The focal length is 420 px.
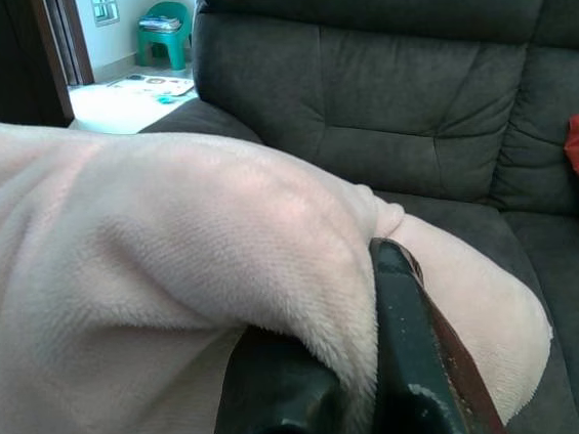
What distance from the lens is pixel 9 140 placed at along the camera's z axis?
11.3 centimetres

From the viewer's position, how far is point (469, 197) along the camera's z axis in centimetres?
87.4

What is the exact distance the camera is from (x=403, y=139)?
0.852 metres

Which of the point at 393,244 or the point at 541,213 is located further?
the point at 541,213

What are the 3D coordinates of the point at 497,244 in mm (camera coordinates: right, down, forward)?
(377, 49, 736)

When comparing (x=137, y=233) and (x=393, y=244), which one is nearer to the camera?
(x=137, y=233)

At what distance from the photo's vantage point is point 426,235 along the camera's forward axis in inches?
4.45

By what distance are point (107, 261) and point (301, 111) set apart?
2.700ft

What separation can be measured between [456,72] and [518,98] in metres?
0.141

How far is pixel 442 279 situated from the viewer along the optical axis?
10.1cm

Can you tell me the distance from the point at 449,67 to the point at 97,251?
88.9cm

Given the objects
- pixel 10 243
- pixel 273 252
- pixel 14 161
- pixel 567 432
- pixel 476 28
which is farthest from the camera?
pixel 476 28

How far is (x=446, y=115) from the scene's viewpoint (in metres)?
0.837

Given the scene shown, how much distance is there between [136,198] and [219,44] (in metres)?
0.880

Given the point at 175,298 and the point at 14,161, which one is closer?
the point at 175,298

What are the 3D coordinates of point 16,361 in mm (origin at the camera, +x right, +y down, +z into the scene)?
(-48, 26, 74)

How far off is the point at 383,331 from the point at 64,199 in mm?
70

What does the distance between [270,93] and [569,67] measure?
59.8 cm

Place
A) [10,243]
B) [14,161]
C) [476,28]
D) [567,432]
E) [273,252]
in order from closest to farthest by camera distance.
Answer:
1. [273,252]
2. [10,243]
3. [14,161]
4. [567,432]
5. [476,28]

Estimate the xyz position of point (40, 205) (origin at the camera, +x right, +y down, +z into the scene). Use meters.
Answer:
(-0.053, -0.003, 0.090)

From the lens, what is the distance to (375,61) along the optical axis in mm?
829

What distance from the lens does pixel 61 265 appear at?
6.8cm

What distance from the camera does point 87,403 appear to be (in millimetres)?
75
